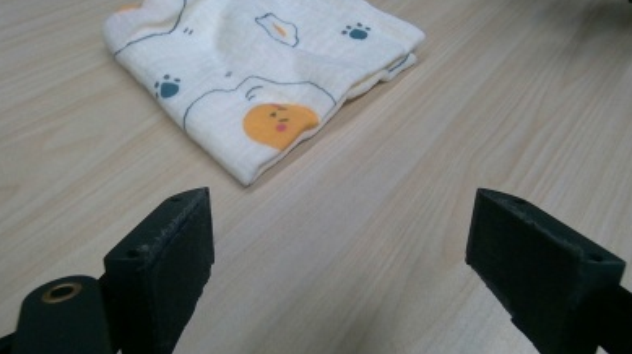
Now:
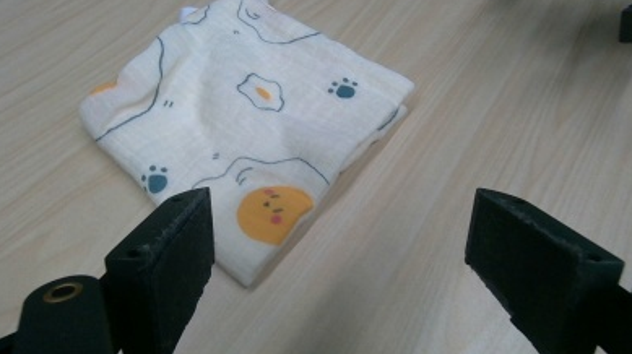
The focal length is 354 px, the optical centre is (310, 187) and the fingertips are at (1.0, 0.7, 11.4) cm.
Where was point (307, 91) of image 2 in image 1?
[322, 32]
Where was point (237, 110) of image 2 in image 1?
[253, 36]
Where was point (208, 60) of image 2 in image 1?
[230, 0]
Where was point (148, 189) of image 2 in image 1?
[160, 94]
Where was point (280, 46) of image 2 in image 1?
out of view
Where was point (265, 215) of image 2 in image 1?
[271, 123]
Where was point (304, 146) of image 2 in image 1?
[315, 71]
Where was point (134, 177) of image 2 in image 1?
[147, 87]
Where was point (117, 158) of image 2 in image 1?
[133, 69]
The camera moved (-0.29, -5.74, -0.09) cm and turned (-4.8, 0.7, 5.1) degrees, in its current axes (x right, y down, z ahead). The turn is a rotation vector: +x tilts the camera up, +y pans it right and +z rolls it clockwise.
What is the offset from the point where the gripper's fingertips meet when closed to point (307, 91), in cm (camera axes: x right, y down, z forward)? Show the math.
In image 1: (322, 32)
Lens distortion: small
With the camera's turn undone = (322, 32) rotated by (4.8, -0.7, -5.1) degrees = (302, -5)
Disparity in y = -5 − 91 = -96 px
Pixels from centre = -5 − 187 = -192 px
Depth = (focal length × move down − pixels from centre × move ahead) / disparity = (354 × (-5.74) − (-192) × (-0.09)) / (-96) = (-2031.96 − 17.28) / (-96) = -2049.24 / (-96) = 21.3 cm
Right of the camera = (x − centre x) × depth / focal length = (307 − 310) × 21.3 / 354 = -0.2 cm
Down from the camera = (y − centre y) × depth / focal length = (91 − 187) × 21.3 / 354 = -5.8 cm
From the fingertips = (right, down, depth) − fingertips = (-0.2, -5.8, 21.3) − (1.0, 0.7, 11.4) = (-1.2, -6.5, 9.9) cm
Between the fingers? no
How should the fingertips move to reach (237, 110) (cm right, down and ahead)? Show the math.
In image 1: (253, 36)
Lens distortion: small
With the camera's turn undone = (253, 36) rotated by (4.8, -0.7, -5.1) degrees = (231, 5)
Disparity in y = 5 − 110 = -105 px
Pixels from centre = 5 − 187 = -182 px
Depth = (focal length × move down − pixels from centre × move ahead) / disparity = (354 × (-5.74) − (-182) × (-0.09)) / (-105) = (-2031.96 − 16.38) / (-105) = -2048.34 / (-105) = 19.5 cm
Right of the camera = (x − centre x) × depth / focal length = (237 − 310) × 19.5 / 354 = -4.0 cm
Down from the camera = (y − centre y) × depth / focal length = (110 − 187) × 19.5 / 354 = -4.2 cm
From the fingertips = (right, down, depth) − fingertips = (-4.0, -4.2, 19.5) − (1.0, 0.7, 11.4) = (-5.0, -4.9, 8.1) cm
Between the fingers? no
